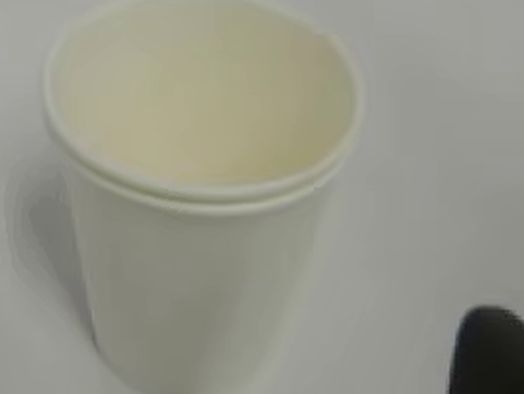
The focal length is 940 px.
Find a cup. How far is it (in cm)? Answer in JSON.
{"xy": [205, 111], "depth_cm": 25.9}
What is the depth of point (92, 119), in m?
0.237
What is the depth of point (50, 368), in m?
0.248
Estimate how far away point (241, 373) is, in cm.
24.6
